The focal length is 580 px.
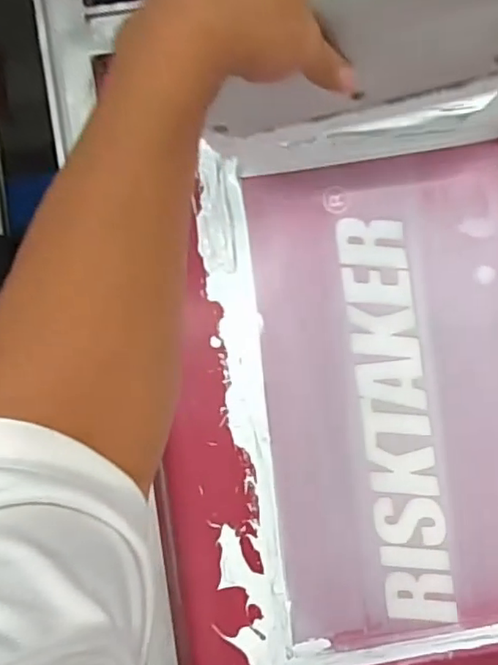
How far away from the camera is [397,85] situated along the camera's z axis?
1.346 feet

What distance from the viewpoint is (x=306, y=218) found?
0.51 metres

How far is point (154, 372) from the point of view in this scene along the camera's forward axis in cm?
29.7

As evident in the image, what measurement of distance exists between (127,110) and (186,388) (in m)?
0.26

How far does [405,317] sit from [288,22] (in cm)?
23.8

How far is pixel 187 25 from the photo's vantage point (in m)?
0.30

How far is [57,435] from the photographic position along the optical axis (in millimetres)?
266

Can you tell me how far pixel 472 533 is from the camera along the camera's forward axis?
437 millimetres

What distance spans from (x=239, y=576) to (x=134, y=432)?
248 millimetres

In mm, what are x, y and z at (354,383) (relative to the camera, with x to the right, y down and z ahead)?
(93, 46, 481)

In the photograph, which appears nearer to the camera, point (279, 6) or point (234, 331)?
point (279, 6)

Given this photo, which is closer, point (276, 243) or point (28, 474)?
point (28, 474)

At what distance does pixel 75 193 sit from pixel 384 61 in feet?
0.73

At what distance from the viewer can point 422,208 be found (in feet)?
1.62

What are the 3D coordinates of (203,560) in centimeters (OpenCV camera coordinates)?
(-3.5, 19.5, 48.1)

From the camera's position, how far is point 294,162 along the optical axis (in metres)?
0.51

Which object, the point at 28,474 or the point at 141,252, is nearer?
the point at 28,474

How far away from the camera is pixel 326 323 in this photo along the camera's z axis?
0.49 metres

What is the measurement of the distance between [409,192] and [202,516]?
32.6 cm

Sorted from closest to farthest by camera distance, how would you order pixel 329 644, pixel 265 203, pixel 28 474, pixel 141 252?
pixel 28 474, pixel 141 252, pixel 329 644, pixel 265 203

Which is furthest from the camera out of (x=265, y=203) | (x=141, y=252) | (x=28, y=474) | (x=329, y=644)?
(x=265, y=203)

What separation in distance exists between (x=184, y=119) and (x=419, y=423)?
28.6 cm

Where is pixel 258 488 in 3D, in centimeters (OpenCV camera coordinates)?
(1.1, 13.6, 48.3)
